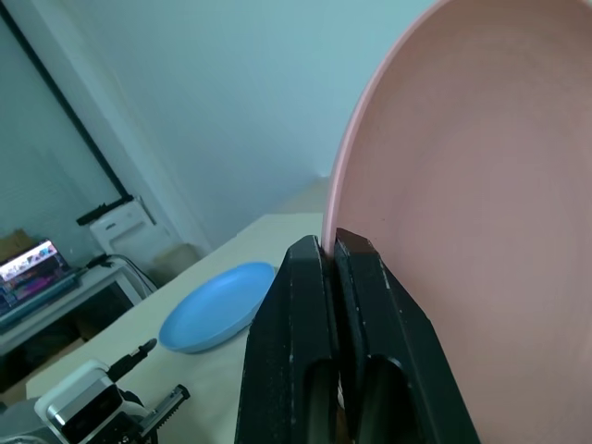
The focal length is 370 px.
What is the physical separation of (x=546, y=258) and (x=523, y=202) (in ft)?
0.080

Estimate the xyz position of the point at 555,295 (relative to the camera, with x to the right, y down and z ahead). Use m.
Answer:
(0.103, 0.029, 0.141)

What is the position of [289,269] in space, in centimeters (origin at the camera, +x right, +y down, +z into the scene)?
(0.0, 1.0, 7.4)

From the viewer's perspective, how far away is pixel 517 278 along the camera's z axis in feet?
0.446

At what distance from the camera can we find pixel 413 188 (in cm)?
12.1

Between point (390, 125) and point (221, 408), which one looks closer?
point (390, 125)

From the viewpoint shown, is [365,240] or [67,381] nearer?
[365,240]

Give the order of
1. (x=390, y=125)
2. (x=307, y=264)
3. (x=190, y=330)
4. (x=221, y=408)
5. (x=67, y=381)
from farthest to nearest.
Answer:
(x=190, y=330), (x=221, y=408), (x=67, y=381), (x=390, y=125), (x=307, y=264)

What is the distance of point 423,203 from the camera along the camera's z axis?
12.3 centimetres

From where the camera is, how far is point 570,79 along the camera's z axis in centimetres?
14.2

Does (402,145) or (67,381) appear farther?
(67,381)

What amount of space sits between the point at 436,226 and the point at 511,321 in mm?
49

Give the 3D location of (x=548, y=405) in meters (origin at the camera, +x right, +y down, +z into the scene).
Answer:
(0.093, 0.067, 0.131)

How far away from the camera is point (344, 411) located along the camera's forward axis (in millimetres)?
71

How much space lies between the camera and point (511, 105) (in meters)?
0.138

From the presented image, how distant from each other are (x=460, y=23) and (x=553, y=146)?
7.0 centimetres

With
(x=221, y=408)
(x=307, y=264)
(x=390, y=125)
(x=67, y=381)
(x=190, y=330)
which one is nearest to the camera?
(x=307, y=264)

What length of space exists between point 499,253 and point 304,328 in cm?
10.3

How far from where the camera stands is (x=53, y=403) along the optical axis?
9.29 inches

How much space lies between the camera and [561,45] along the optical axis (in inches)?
5.35

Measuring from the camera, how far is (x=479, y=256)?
0.130 m
